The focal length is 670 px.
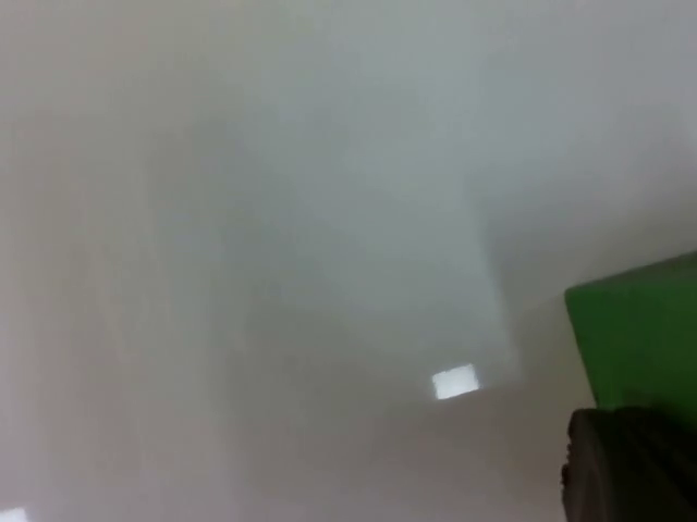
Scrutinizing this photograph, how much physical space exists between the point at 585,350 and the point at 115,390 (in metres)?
0.096

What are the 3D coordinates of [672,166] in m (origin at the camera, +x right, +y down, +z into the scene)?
(0.072, -0.024, 0.152)

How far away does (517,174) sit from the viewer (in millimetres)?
147

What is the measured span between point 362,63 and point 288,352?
6.4 centimetres

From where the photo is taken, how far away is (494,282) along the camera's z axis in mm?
144

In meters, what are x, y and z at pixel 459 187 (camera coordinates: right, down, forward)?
(0.023, -0.019, 0.145)

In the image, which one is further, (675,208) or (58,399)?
(675,208)

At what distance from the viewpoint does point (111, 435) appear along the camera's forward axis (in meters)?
0.130

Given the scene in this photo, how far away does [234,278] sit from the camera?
0.448 ft

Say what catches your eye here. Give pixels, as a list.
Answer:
- green cube (636,325)

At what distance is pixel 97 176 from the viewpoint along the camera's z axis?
0.442ft

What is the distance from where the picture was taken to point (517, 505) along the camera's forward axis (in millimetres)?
140

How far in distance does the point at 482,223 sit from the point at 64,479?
0.098 m

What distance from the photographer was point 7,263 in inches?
5.15

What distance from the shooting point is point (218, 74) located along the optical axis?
14.0 cm

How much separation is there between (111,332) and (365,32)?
82 millimetres
